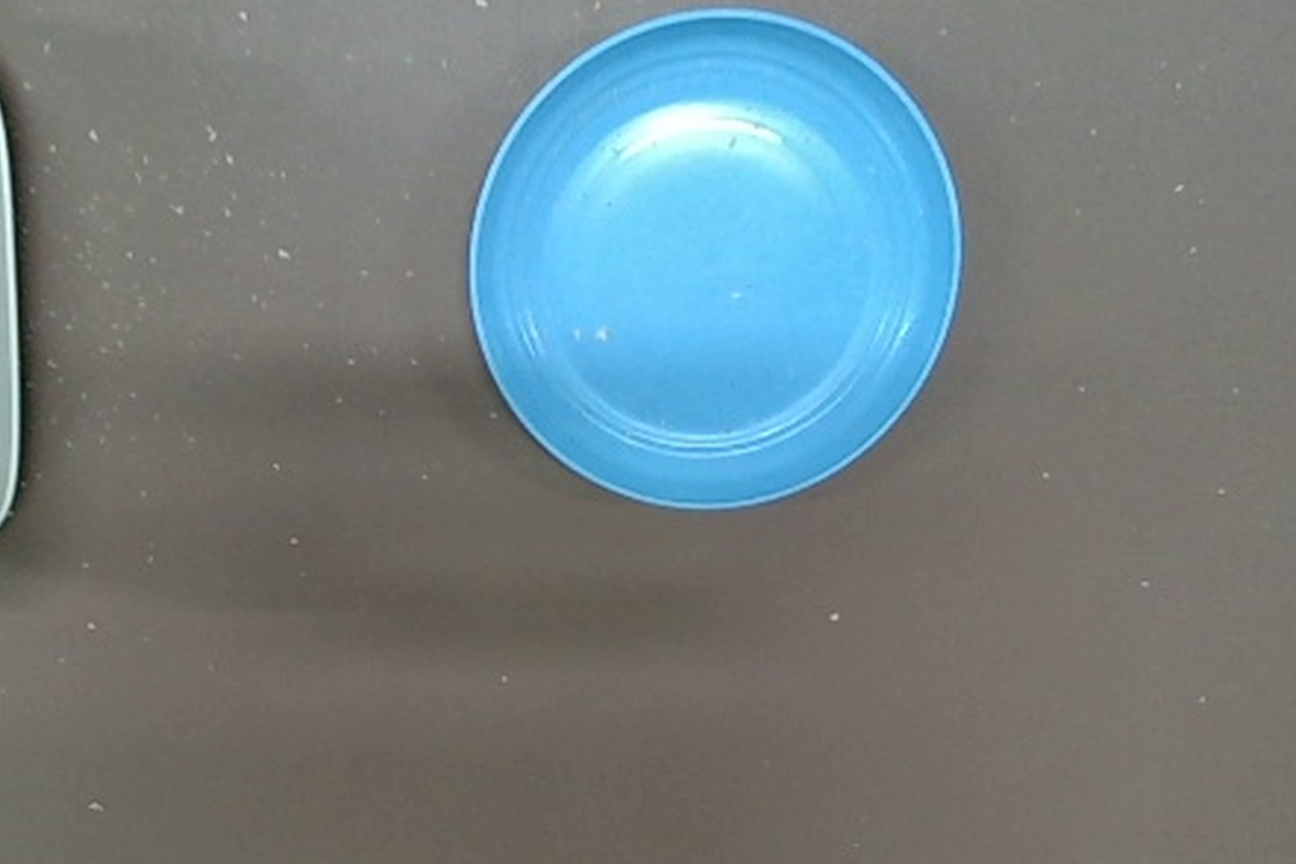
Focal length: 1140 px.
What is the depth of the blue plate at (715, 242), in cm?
45.6
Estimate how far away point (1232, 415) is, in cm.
50.9
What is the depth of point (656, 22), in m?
0.428
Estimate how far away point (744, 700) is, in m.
0.559
